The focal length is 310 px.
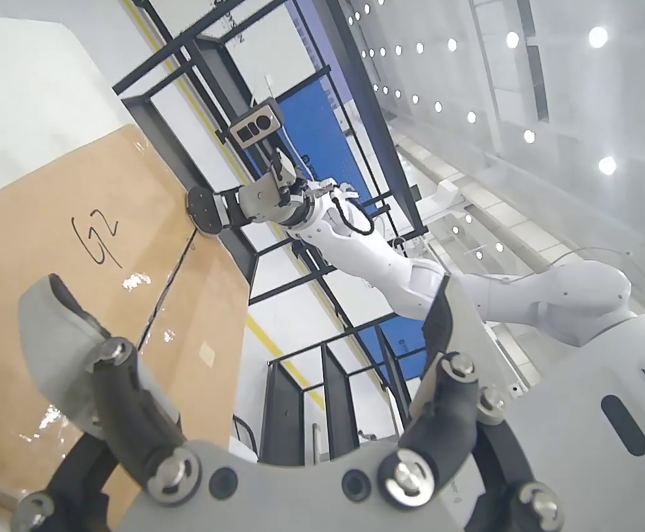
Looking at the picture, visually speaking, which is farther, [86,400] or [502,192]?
[502,192]

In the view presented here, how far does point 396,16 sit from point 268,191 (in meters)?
7.101

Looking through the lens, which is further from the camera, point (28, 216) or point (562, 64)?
point (562, 64)

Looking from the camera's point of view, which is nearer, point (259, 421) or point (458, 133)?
point (259, 421)

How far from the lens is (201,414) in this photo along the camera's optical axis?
9.30 inches

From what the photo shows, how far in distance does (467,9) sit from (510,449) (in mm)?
6856

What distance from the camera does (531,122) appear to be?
17.116 feet

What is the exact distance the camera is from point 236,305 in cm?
36.7

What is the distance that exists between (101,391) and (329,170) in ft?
10.520

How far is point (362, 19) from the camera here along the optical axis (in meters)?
5.707

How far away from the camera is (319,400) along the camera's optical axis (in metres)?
2.319

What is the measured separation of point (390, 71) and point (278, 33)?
453.0cm

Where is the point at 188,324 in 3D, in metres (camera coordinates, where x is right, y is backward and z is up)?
(-0.117, -0.263, -0.052)

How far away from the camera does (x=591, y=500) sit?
1.055ft

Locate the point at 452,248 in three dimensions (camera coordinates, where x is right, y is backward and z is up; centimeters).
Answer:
(240.8, -598.0, 32.0)

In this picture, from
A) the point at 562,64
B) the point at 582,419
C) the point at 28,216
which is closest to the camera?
the point at 28,216

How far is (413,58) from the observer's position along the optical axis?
6.014 m

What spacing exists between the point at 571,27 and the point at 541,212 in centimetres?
268.2

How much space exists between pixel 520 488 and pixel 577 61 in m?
6.019

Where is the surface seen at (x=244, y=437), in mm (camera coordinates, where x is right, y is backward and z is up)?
(-367, -1437, -816)

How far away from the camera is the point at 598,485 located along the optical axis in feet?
1.072

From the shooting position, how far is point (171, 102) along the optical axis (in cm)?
228.6

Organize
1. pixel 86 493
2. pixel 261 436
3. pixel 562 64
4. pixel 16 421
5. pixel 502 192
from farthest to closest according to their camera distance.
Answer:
pixel 502 192 > pixel 562 64 > pixel 261 436 > pixel 16 421 > pixel 86 493
